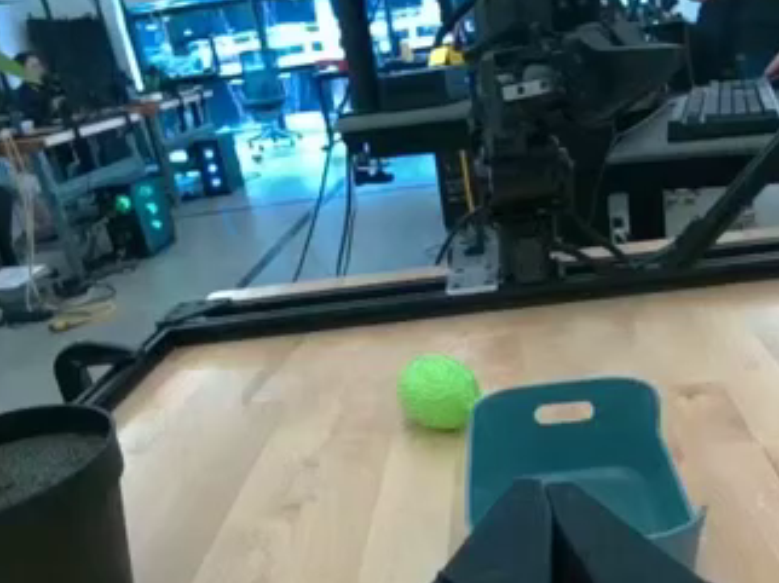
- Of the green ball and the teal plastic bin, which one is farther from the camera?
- the green ball
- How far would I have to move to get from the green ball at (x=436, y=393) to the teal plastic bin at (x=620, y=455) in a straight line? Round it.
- 14cm
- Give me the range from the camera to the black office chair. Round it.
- 480cm
